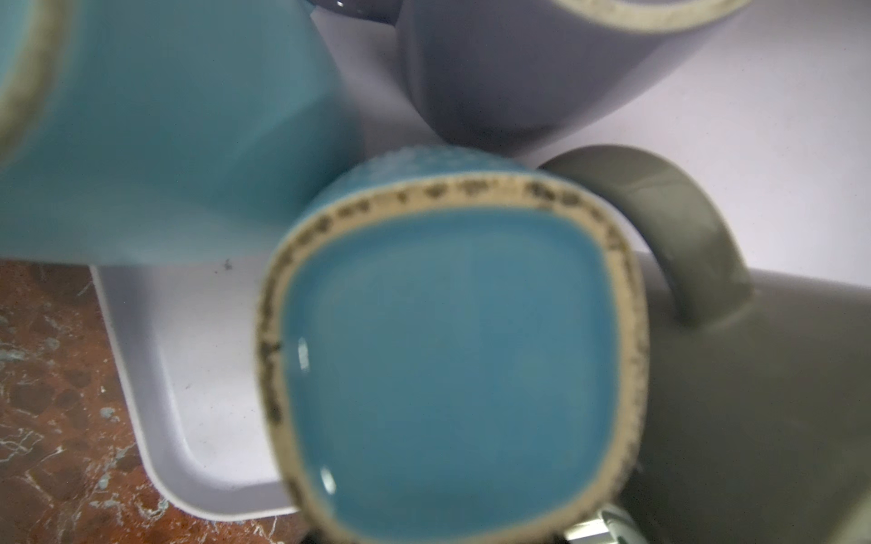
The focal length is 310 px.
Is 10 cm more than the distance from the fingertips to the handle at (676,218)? yes
